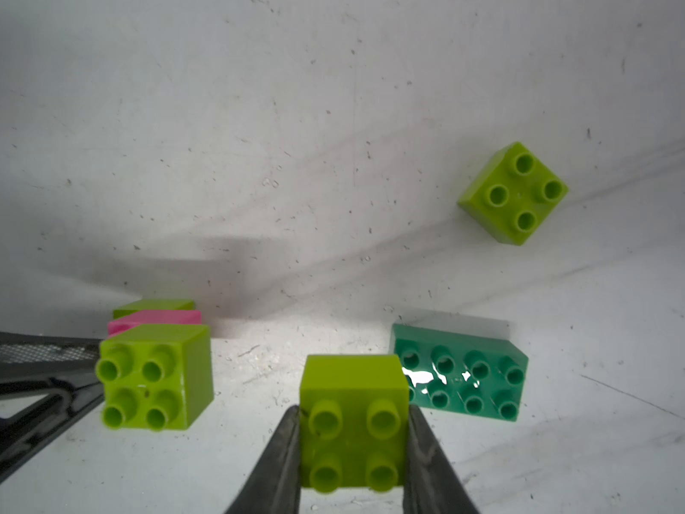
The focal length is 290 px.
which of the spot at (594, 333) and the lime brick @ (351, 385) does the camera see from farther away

the spot at (594, 333)

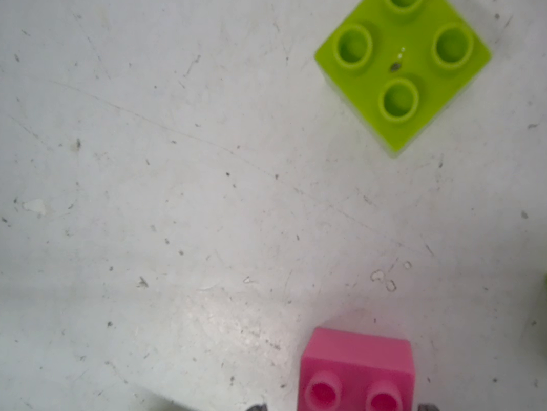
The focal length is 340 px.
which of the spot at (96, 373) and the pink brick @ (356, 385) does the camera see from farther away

the spot at (96, 373)

